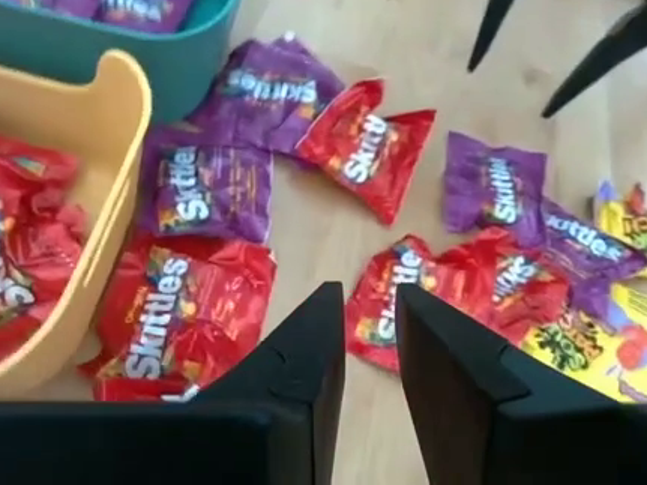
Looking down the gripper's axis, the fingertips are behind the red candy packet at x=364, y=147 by 19.0 cm.
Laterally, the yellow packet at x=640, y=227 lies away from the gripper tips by 18.4 cm to the right.
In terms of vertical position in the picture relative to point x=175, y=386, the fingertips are further up.
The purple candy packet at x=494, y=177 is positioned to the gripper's right.
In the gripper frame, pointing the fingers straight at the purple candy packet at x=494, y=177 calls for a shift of 9.1 cm to the right and 2.4 cm down.
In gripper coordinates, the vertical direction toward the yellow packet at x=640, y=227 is down.
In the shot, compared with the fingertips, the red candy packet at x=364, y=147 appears higher.
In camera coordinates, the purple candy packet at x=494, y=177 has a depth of 30.7 cm.
